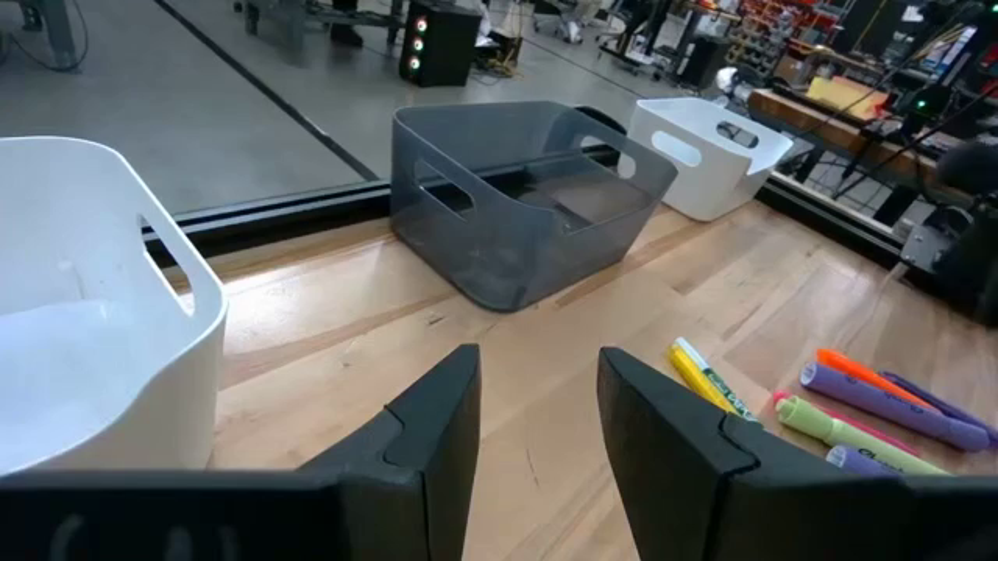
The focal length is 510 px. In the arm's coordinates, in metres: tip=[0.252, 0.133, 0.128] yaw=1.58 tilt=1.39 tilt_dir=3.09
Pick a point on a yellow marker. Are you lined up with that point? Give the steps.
Yellow marker: pixel (710, 379)
Where the gripper would land if it went straight down: below the picture
Error right in the picture ≈ 0.154 m
Error up in the picture ≈ 0.156 m
Picture right, in the arm's axes = (cos(yaw), sin(yaw)) = (cos(1.58), sin(1.58)) = (-0.009, 1.000)
Picture up, in the arm's axes = (-sin(yaw), cos(yaw)) = (-1.000, -0.009)
Move = error right × picture right + error up × picture up = 0.154 × (-0.009, 1.000) + 0.156 × (-1.000, -0.009) = (-0.157, 0.153) m
New position = tip + move = (0.252, 0.133) + (-0.157, 0.153) = (0.095, 0.286) m
Distance to move = √((-0.157)² + 0.153²) = 0.219 m
Lined up (within 0.02 m)? 0.219 ≥ 0.02, so no
